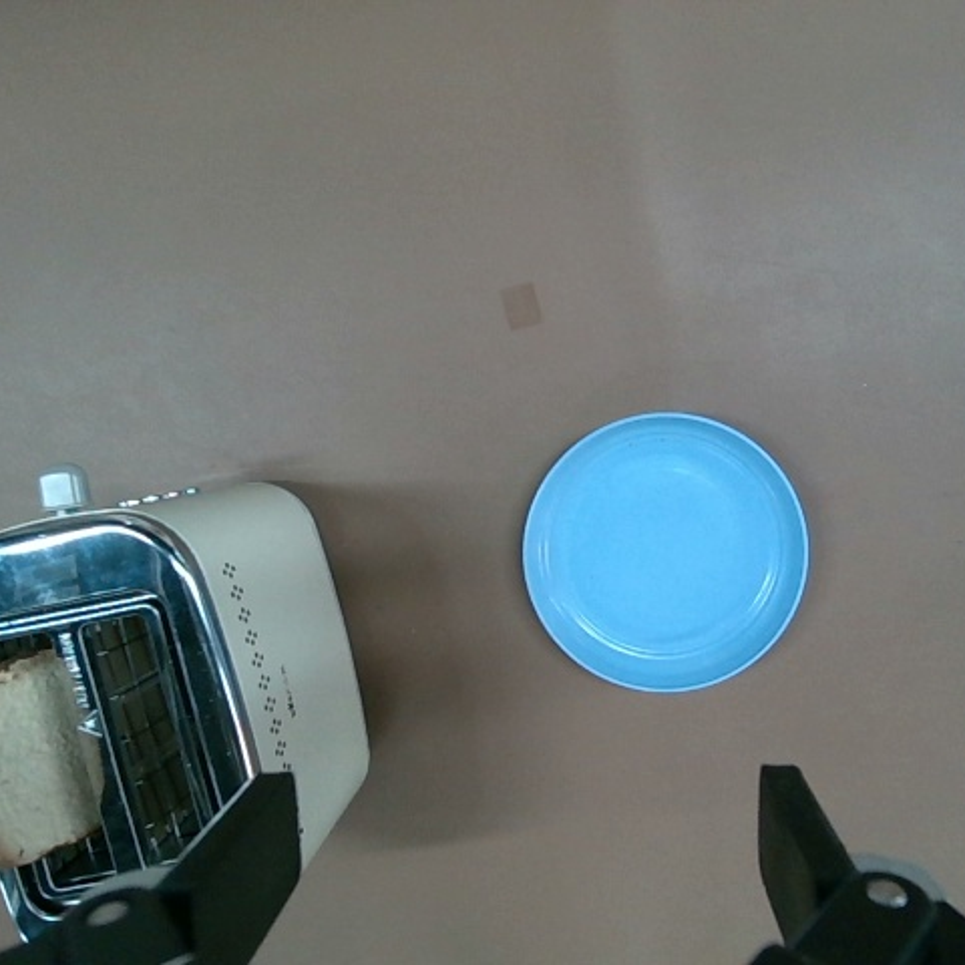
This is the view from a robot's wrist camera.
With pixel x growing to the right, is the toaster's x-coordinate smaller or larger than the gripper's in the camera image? smaller
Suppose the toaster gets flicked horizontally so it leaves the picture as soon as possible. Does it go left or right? left
